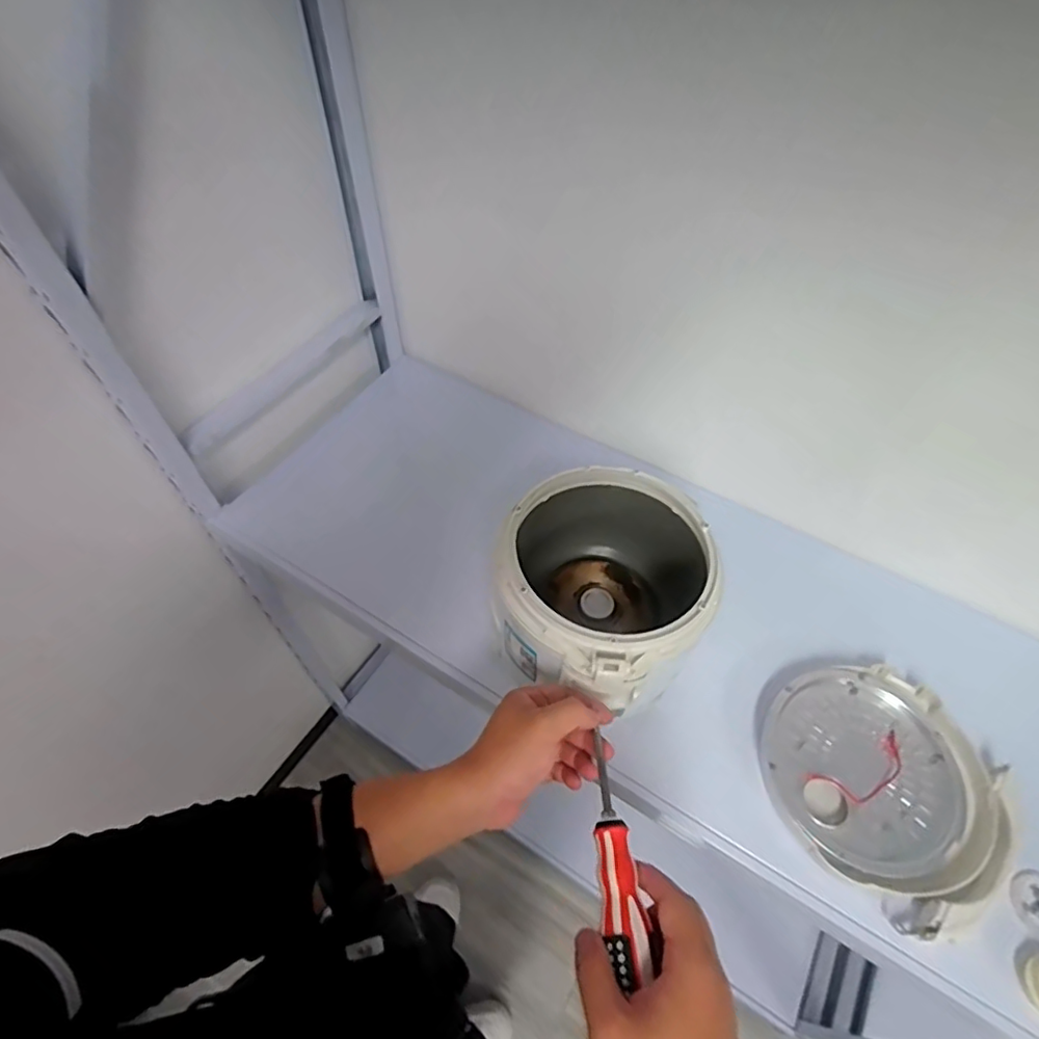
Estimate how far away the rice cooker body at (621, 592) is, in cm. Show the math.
Edges: (613, 467), (613, 715)
Actual size: about 24.0 cm
Size in pixels = 715 - 467 = 248 px
Focal length: about 580 px
Depth = focal length * actual size / size in pixels = 580 * 24.0 / 248 = 56.1 cm
